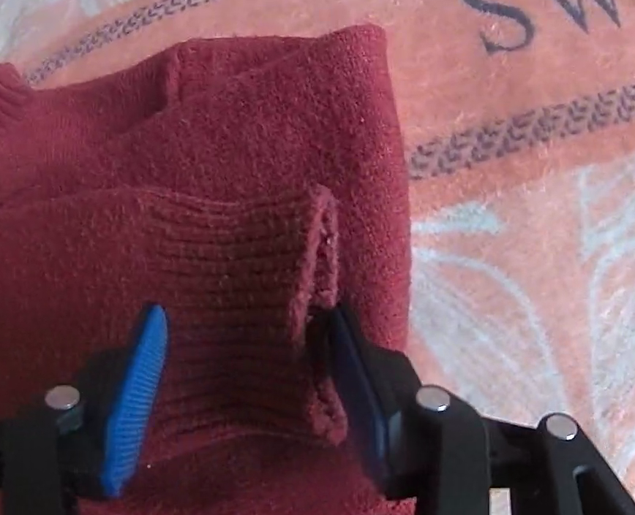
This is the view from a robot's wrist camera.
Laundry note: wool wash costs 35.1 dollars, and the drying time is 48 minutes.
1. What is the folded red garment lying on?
It is lying on an orange-pink patterned cloth with dark lettering and pale designs.
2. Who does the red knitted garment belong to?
I can't tell from the photo who owns it.
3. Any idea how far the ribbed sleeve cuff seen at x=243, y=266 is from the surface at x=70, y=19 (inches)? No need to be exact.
8 inches or so.
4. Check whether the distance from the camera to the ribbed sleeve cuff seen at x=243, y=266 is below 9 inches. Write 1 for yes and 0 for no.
1
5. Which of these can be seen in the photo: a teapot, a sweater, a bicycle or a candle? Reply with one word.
Sweater
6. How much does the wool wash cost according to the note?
The wool wash costs 35.1 dollars.
